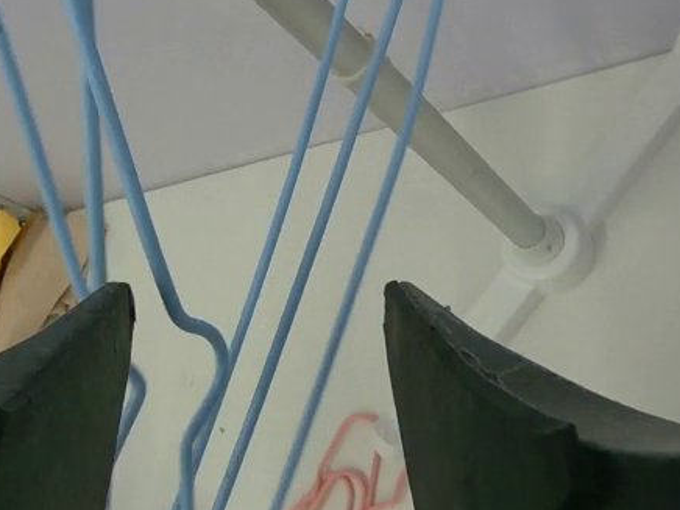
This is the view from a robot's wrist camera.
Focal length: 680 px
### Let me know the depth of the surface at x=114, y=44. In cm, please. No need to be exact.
Looks like 56 cm.

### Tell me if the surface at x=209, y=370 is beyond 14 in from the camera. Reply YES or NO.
YES.

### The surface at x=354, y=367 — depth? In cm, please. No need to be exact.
Roughly 56 cm.

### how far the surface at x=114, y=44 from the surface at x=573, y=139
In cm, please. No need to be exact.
It comes to 39 cm.

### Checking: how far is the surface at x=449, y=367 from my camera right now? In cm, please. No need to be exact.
Around 10 cm.

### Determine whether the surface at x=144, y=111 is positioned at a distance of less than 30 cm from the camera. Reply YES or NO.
NO.

